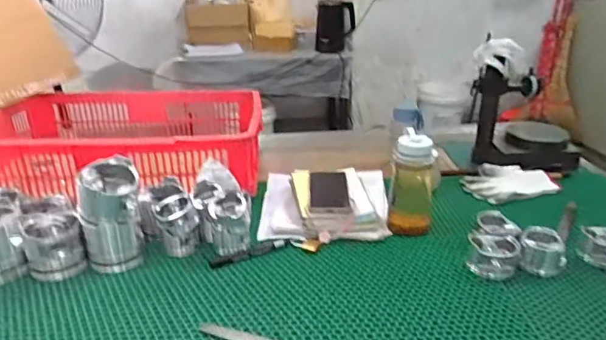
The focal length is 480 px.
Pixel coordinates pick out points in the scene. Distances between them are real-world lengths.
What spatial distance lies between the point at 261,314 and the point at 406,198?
0.345m

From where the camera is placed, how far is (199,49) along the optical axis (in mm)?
2808

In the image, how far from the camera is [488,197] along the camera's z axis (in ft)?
3.275

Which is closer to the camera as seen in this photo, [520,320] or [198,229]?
[520,320]

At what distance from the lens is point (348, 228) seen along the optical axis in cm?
85.7

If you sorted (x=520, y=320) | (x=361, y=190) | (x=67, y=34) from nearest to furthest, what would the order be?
1. (x=520, y=320)
2. (x=361, y=190)
3. (x=67, y=34)

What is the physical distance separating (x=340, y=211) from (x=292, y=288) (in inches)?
7.38

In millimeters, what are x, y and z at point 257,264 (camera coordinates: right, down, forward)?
(-74, 155, 790)

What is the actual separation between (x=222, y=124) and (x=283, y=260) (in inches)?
26.39

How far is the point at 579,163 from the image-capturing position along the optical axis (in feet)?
3.704

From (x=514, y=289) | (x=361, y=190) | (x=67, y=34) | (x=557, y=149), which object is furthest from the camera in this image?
(x=67, y=34)

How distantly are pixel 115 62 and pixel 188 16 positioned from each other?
511 millimetres

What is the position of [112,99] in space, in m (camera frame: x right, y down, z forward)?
(-0.517, -0.193, 1.312)

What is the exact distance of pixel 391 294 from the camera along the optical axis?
71.4 cm

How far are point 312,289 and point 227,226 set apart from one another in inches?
7.31

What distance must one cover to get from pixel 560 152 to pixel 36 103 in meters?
1.298

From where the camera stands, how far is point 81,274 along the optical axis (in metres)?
0.773

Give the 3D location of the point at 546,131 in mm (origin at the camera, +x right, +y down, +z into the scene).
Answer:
(594, -94, 1176)

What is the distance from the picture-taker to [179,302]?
0.702m

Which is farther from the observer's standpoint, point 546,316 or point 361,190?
point 361,190

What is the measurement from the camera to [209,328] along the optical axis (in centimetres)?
64.7

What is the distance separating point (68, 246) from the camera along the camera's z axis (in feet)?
2.530
